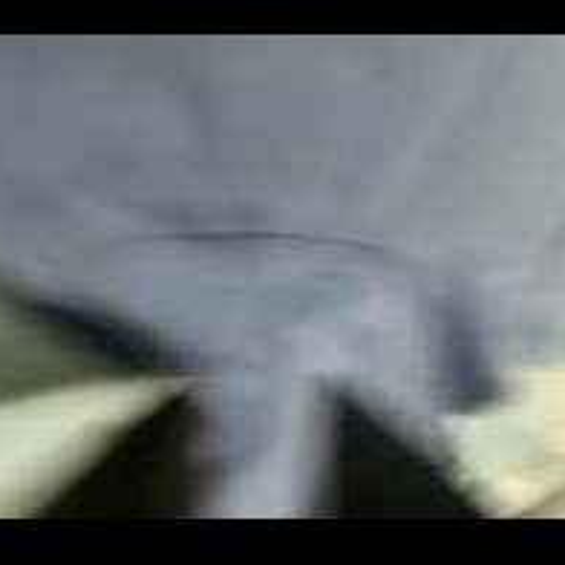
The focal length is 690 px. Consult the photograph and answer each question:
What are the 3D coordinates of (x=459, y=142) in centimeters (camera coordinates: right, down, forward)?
(4.8, -3.8, 19.0)

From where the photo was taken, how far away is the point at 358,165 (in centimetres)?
16.8

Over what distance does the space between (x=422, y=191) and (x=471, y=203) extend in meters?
0.03

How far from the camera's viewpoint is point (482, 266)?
9.41 inches

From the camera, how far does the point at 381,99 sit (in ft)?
0.53

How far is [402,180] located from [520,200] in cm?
6.6

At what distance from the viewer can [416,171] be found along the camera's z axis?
18.4cm

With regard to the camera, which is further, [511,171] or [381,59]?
[511,171]

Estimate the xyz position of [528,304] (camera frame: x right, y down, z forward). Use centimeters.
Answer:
(10.0, 0.9, 28.2)

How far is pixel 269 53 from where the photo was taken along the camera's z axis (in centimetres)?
13.3

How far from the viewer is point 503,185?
0.22 metres

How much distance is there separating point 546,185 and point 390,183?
0.270 ft

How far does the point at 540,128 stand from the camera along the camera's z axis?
0.21 metres

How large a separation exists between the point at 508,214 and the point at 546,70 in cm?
5.0

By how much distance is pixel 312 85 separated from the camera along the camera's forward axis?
0.14 m

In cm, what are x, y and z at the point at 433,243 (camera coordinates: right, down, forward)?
(4.6, -1.2, 21.0)

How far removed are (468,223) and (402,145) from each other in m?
0.05

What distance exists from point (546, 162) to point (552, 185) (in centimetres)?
1.5

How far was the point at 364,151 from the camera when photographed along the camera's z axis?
0.546 feet
